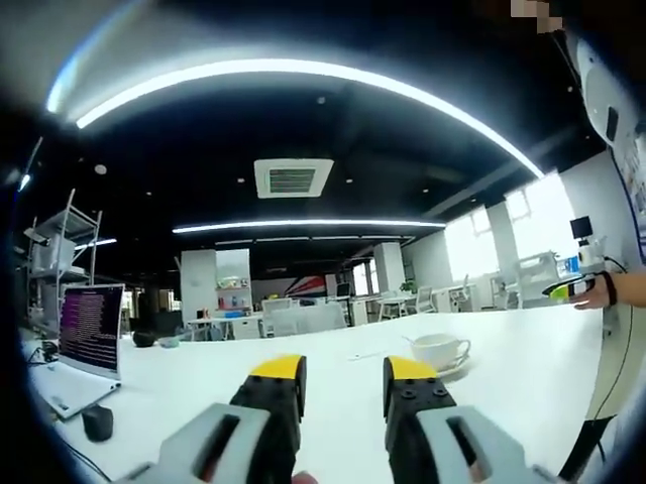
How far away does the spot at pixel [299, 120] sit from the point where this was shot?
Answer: It's about 194.2 centimeters away.
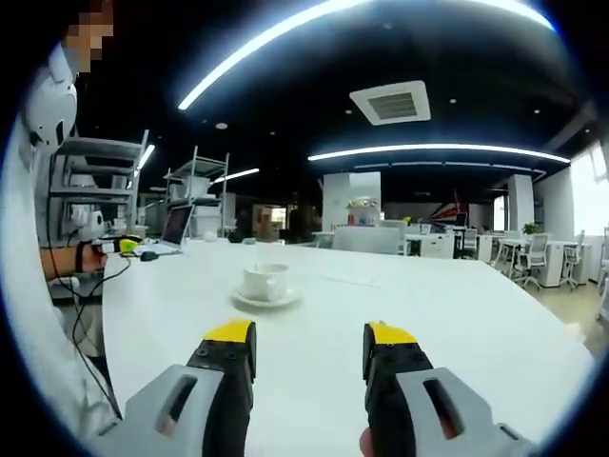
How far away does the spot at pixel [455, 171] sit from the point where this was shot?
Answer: It's about 407.9 centimeters away.
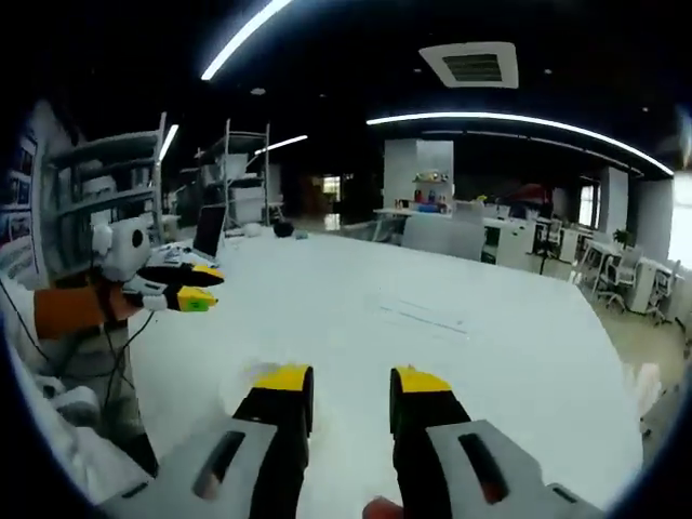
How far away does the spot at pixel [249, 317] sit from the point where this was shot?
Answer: It's about 50.3 centimeters away.
